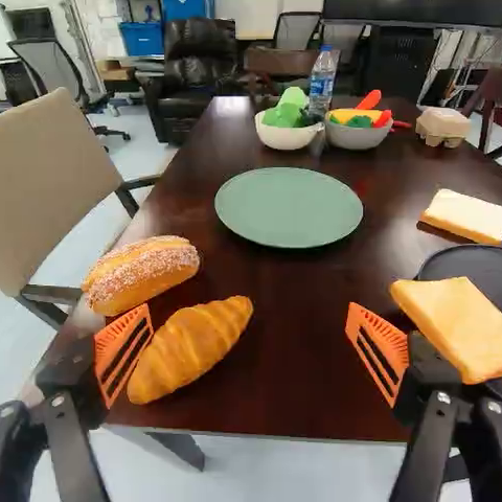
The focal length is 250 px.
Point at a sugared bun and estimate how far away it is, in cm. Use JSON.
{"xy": [142, 269], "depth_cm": 27.6}
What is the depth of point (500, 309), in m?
0.291
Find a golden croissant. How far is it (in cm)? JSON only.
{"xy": [199, 335], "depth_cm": 23.0}
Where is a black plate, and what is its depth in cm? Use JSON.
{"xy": [480, 260], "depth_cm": 34.0}
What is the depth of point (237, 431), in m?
0.212
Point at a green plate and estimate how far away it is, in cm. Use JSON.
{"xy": [277, 206], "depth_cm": 44.1}
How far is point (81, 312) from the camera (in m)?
0.294
